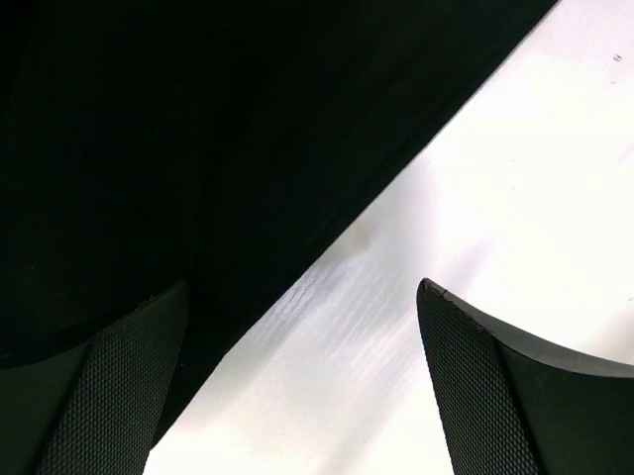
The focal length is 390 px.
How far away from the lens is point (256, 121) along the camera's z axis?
14.0 centimetres

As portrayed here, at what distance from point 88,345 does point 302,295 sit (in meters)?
0.097

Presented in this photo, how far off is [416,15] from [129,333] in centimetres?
14.5

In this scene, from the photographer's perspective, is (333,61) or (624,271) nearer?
(333,61)

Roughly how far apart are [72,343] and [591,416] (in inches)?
3.83

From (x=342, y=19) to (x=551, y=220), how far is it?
147 millimetres

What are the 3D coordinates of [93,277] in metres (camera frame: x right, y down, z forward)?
(-0.081, 0.013, 0.140)

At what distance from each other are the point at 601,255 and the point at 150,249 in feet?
0.788

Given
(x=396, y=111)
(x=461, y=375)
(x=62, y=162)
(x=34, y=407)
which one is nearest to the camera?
(x=34, y=407)

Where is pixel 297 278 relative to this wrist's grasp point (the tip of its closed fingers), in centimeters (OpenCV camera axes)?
(-0.2, -0.1, 1.7)

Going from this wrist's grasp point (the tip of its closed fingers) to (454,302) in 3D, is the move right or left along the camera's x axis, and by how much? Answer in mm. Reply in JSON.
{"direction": "right", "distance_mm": 47}

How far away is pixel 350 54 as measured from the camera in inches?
5.59

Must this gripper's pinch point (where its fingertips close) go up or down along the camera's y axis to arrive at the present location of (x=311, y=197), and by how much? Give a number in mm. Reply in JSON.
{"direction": "up", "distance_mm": 34}

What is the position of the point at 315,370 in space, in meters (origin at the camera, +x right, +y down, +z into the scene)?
(-0.001, 0.062, 0.187)

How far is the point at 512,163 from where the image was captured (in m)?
0.182

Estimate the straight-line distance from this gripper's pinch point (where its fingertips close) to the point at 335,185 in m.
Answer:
0.042

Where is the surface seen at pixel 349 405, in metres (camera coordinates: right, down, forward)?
(0.017, 0.085, 0.202)

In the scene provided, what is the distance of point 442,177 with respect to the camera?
0.567ft

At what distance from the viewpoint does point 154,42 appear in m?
0.122

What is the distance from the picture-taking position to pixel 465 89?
160 mm

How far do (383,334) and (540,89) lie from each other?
0.441 feet

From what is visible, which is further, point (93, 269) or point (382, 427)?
point (382, 427)

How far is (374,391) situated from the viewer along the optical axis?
20.3 cm

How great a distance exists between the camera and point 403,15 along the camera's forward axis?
14.3 cm

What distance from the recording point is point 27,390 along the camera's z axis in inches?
2.58

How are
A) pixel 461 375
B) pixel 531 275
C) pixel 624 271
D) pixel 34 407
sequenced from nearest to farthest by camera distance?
1. pixel 34 407
2. pixel 461 375
3. pixel 531 275
4. pixel 624 271
